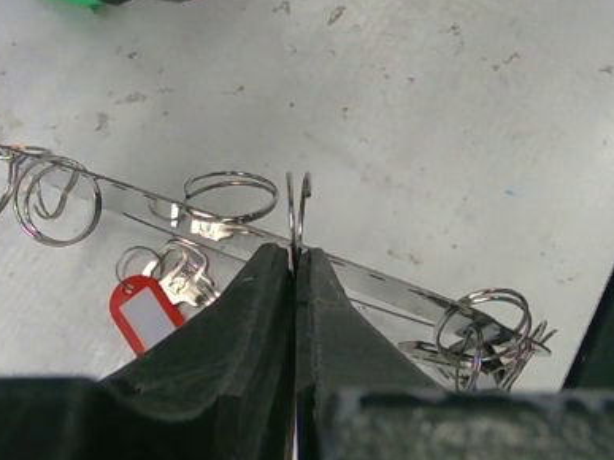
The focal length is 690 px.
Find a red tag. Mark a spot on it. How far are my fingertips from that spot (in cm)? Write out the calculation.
Where the fingertips would meet: at (294, 259), depth ≈ 14.9 cm
Red tag: at (146, 316), depth ≈ 26.1 cm
Forward = object depth - fingertip depth = 26.1 - 14.9 = 11.2 cm
Right of the fingertips ≈ -6.0 cm
Down from the fingertips ≈ 3.4 cm
Distance = √(forward² + right² + down²) = √(11.2² + (-6.0)² + 3.4²) = 13.2 cm
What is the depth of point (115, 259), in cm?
27.2
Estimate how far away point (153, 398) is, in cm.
6.8
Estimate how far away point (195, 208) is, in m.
0.279
